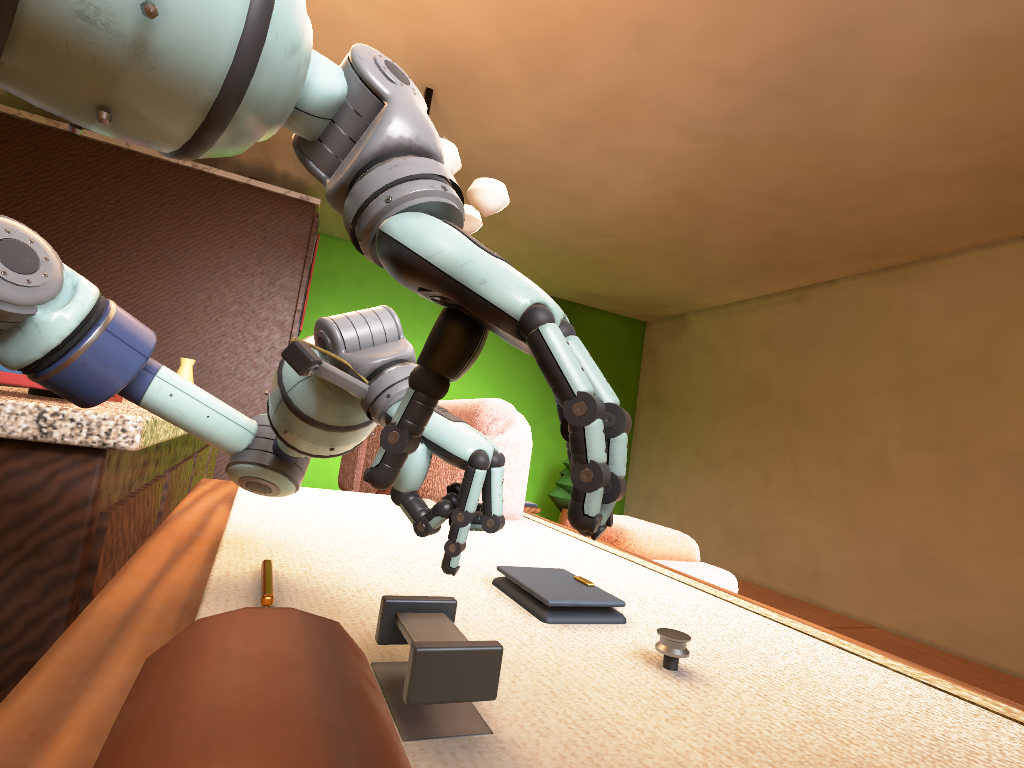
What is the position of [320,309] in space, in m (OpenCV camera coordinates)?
(-1.983, -0.771, 5.669)

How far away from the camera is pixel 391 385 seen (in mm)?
469

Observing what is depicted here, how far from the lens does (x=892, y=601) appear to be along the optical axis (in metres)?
4.06

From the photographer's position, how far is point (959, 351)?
155.39 inches

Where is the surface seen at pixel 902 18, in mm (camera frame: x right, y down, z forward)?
(1551, -1452, 2175)

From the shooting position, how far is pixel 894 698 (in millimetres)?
591

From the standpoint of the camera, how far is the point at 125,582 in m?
0.64

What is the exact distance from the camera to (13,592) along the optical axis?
0.88 meters

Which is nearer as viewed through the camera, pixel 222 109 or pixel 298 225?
pixel 222 109

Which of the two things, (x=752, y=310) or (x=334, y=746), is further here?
(x=752, y=310)

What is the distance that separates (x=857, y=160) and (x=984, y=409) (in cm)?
201.5

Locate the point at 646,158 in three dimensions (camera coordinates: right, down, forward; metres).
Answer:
(0.844, -1.416, 3.437)

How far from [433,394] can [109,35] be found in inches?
7.53

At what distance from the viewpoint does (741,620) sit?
2.698 feet

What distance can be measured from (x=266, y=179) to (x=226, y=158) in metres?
0.34

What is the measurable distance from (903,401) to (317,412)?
490.1cm

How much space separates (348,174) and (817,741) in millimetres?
567

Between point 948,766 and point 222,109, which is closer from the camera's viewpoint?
point 222,109

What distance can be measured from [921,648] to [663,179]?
361.4 cm

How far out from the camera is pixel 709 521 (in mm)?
5780

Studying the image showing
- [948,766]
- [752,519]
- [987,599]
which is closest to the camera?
[948,766]

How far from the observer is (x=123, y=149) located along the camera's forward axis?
3923mm

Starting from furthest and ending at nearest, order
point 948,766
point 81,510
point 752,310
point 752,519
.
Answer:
point 752,310
point 752,519
point 81,510
point 948,766
